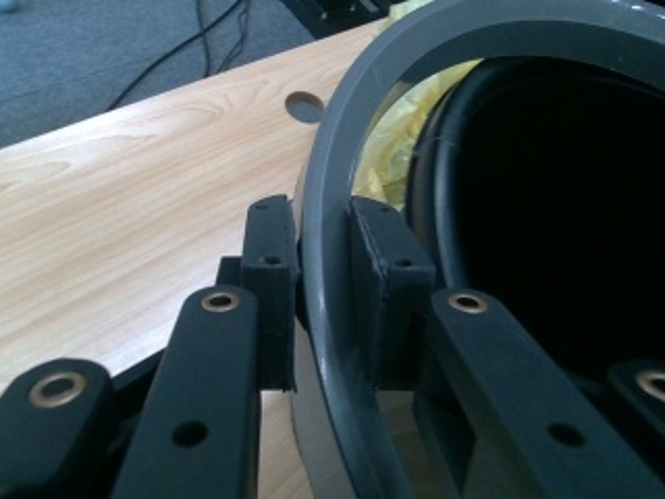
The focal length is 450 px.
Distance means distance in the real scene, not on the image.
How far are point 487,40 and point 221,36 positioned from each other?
1488 millimetres

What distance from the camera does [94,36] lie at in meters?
1.28

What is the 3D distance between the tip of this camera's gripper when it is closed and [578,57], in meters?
0.13

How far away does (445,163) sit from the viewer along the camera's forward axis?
0.14 m

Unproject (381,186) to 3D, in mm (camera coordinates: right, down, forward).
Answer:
(42, -55, 399)

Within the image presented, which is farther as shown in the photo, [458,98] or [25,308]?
[25,308]

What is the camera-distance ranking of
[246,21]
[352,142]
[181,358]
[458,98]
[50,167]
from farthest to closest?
[246,21] → [50,167] → [458,98] → [352,142] → [181,358]

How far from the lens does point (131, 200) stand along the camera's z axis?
398mm

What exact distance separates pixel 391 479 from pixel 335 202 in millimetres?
56

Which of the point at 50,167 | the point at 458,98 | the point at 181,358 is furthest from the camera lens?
the point at 50,167

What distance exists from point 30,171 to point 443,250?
15.85 inches

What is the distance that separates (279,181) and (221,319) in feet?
1.30

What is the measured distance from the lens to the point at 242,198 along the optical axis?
0.43 m

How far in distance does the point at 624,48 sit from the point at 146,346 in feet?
1.11

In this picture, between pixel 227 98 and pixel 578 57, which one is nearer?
pixel 578 57

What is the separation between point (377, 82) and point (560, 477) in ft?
0.34

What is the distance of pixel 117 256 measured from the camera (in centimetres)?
36.9

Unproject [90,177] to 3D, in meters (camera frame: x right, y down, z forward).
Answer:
(-0.222, -0.066, 0.394)

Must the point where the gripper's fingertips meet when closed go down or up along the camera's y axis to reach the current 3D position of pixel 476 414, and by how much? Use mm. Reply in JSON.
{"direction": "down", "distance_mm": 26}

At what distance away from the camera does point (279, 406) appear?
1.169ft

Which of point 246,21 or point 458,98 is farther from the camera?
point 246,21

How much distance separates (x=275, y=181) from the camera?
1.497 ft

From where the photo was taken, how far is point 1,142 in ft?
3.39

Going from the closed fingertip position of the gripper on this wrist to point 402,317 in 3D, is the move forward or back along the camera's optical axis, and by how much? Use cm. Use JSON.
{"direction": "back", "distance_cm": 2.6}

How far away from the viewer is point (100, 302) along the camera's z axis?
34.8cm

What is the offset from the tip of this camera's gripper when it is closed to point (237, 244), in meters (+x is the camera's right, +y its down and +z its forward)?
(-0.083, 0.000, 0.303)

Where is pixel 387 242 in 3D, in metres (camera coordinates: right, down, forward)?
(0.010, -0.001, 0.088)
